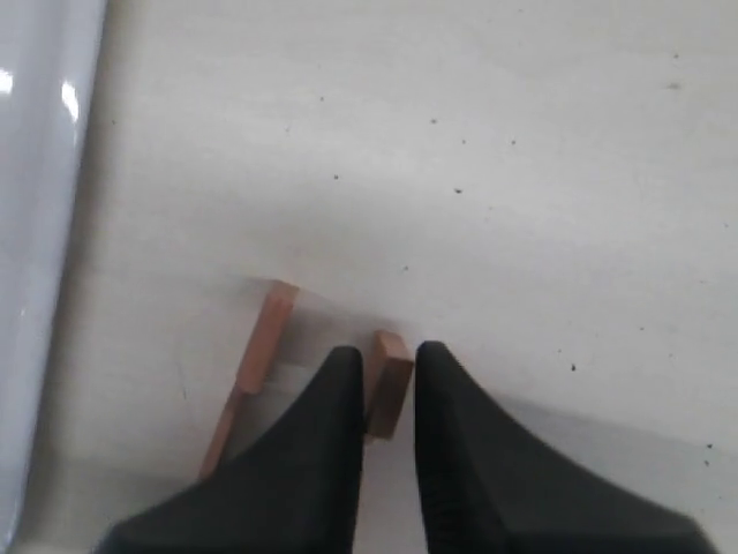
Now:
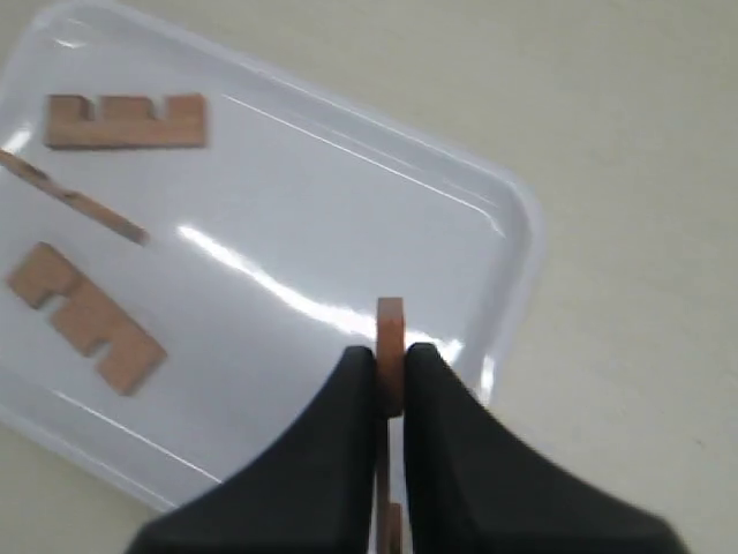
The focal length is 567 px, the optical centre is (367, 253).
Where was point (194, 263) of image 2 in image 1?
out of view
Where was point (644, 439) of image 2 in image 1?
[360, 215]
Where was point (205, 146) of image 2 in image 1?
out of view
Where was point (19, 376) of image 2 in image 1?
out of view
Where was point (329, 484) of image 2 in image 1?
on the gripper
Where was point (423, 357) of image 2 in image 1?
on the gripper
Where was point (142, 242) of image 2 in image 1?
out of view
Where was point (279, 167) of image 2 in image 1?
out of view
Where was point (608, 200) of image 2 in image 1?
out of view
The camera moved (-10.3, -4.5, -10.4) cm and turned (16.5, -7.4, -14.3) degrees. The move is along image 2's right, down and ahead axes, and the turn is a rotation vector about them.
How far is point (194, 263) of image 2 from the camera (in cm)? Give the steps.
Same point in image 1: out of view, so can't triangulate
Depth by eye ≈ 26.1 cm
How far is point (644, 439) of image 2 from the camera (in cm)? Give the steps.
Same point in image 1: (360, 215)
Lens distortion: small
Corrected for the turn = (360, 215) rotated by (-16.5, 7.4, 14.3) degrees = (423, 388)
Disparity in x = 423 - 644 = -221 px
Pixels from centre = 423 - 367 = 56 px
Depth = (focal length * move right - pixels from centre * move ahead) / disparity = (567 * (-10.3) - 56 * (-10.4)) / (-221) = (-5840.1 - (-582.4)) / (-221) = -5257.7 / (-221) = 23.8 cm
